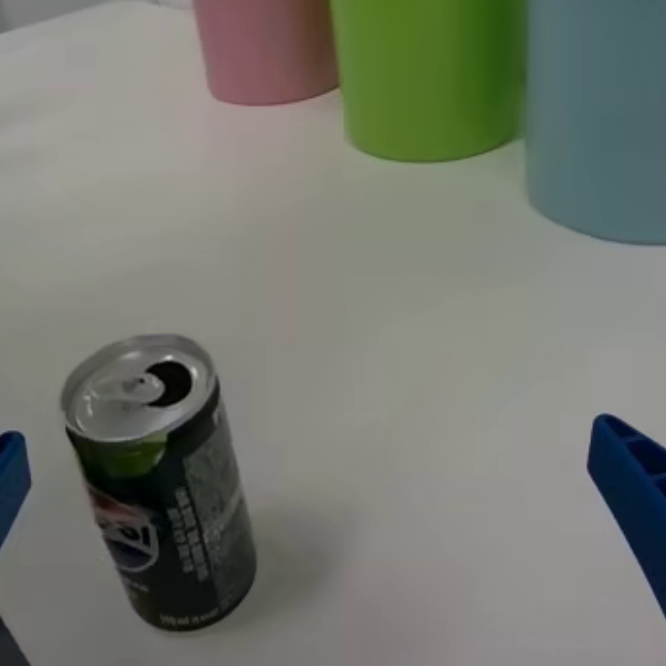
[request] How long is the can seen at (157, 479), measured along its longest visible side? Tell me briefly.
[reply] Measured along its longest side, the can seen at (157, 479) is about 11.2 centimeters.
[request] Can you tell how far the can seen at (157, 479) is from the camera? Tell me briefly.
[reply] The camera is separated from the can seen at (157, 479) by 24.1 centimeters.
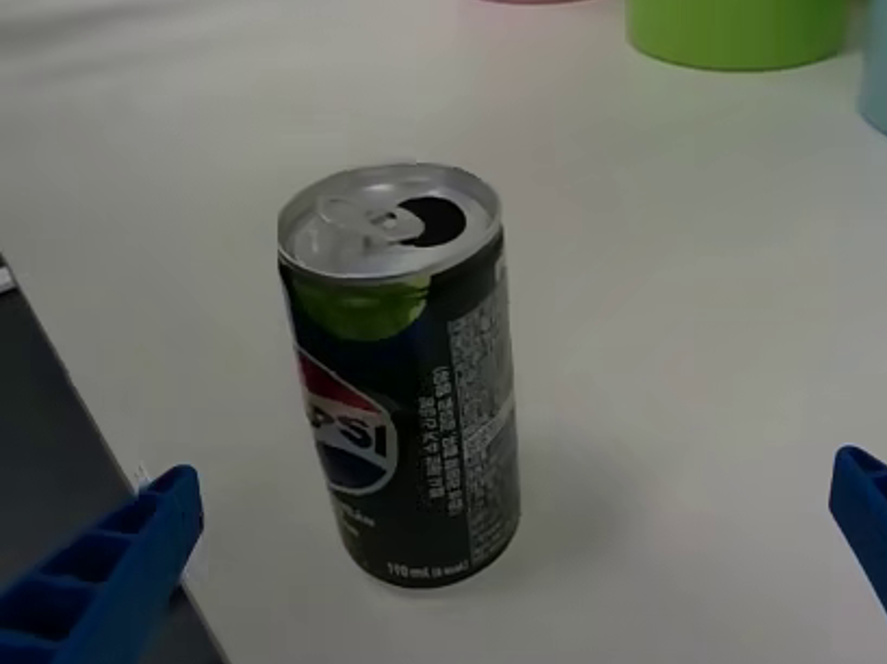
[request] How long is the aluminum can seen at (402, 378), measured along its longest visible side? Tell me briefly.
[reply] Measured along its longest side, the aluminum can seen at (402, 378) is about 11.1 centimeters.
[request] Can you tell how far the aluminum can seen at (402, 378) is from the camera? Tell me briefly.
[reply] The camera is separated from the aluminum can seen at (402, 378) by 18.8 centimeters.
